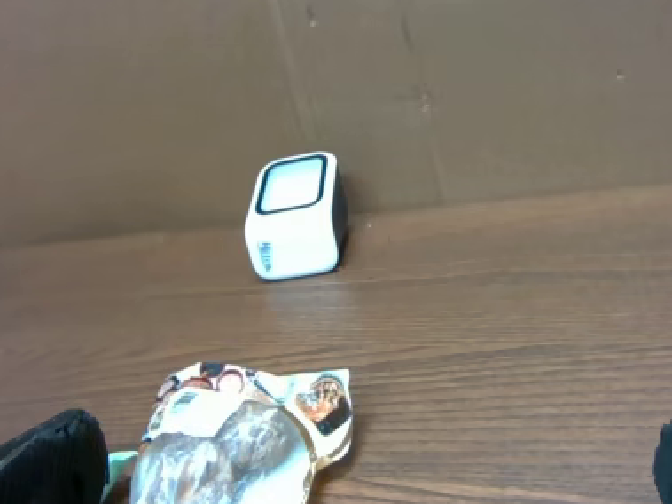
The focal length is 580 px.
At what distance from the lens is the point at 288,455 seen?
1.127 ft

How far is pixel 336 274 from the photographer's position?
0.56 metres

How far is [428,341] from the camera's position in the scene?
1.396 feet

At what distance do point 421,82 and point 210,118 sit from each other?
0.27 m

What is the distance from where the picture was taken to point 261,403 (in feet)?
1.19

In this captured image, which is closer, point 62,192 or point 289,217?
point 289,217

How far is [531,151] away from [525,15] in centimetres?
13.6

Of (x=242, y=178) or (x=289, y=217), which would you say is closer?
(x=289, y=217)

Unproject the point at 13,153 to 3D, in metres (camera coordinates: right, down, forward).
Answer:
(-0.470, -0.145, 0.874)

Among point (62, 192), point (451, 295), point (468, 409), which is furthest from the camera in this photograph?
point (62, 192)

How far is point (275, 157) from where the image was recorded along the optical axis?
0.70 meters

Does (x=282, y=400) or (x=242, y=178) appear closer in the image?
(x=282, y=400)

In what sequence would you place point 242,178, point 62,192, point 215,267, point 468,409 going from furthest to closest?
point 62,192, point 242,178, point 215,267, point 468,409

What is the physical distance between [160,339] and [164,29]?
0.36m

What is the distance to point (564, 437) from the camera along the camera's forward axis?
0.31 m

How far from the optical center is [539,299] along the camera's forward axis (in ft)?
1.42

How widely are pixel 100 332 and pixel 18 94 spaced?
1.386 ft

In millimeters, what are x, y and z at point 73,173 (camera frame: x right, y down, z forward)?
(-372, -113, 849)

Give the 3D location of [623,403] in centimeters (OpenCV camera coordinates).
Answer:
(16.6, 8.8, 32.1)

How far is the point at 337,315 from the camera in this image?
494mm

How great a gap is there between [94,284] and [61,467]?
0.67 m

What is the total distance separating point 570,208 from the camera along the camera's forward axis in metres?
0.55

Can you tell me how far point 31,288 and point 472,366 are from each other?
0.60 metres
